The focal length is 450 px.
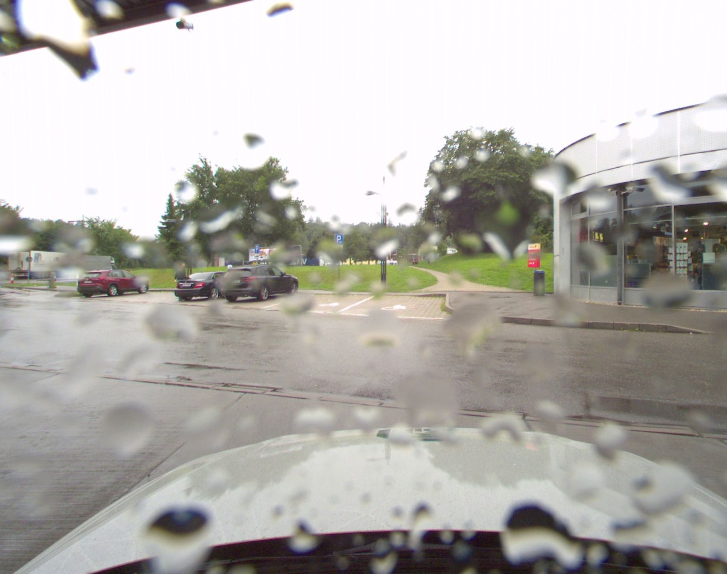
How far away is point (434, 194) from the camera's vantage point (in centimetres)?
4329

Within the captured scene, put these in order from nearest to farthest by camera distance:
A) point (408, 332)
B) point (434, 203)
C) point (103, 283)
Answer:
point (408, 332) → point (103, 283) → point (434, 203)

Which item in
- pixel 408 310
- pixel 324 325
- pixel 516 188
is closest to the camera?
pixel 324 325

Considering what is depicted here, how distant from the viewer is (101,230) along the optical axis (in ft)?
245

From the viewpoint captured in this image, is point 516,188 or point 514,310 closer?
point 514,310

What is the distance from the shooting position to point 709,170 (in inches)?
433

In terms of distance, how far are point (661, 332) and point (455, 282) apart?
1603cm

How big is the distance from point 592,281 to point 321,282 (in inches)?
727

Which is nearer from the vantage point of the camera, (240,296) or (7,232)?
(240,296)

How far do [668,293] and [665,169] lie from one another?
3.44 meters

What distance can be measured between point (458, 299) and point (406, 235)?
196 feet

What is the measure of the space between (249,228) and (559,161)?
47364 millimetres

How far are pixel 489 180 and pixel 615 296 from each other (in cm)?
2778

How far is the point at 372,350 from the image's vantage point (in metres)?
7.96

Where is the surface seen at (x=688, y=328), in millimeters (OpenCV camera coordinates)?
(6685, 850, 8653)

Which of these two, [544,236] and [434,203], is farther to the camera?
[434,203]

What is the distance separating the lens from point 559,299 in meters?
14.8

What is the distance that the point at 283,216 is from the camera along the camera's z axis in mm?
53293

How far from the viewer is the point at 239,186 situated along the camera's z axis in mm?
51896

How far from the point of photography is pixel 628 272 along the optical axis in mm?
13422

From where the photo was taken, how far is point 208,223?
184 feet

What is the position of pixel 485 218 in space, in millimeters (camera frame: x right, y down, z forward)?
(12995, -7146, 46054)

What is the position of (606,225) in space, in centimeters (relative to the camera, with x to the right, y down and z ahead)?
(1056, -261, 1831)
